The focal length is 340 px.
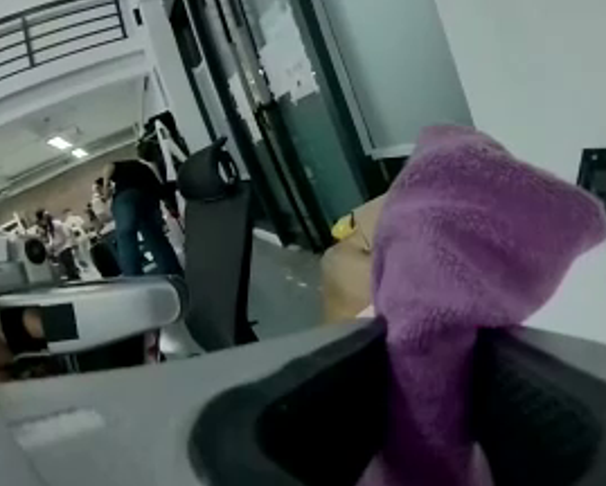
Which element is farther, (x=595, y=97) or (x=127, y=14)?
(x=127, y=14)

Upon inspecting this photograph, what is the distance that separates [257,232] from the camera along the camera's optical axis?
3.852 meters

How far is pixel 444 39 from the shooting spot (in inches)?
35.43

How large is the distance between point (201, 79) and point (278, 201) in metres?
1.608

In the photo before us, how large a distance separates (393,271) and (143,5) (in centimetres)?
446.4

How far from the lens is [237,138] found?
9.422 feet

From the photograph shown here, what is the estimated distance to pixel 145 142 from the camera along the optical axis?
11.799 feet

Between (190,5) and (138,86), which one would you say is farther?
(138,86)

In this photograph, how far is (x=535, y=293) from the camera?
0.283 ft

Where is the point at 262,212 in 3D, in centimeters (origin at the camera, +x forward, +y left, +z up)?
(343.9, 39.6, 28.7)

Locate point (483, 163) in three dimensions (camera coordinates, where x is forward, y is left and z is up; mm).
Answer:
(87, -52, 22)

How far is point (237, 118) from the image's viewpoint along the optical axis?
2.811 m

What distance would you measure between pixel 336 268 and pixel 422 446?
30.30 inches

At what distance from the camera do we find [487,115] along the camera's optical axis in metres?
0.570

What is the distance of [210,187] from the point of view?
1.029m

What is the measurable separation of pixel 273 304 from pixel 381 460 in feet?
7.993

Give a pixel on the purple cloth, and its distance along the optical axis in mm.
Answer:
(460, 228), 90 mm

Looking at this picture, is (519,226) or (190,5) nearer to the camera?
(519,226)
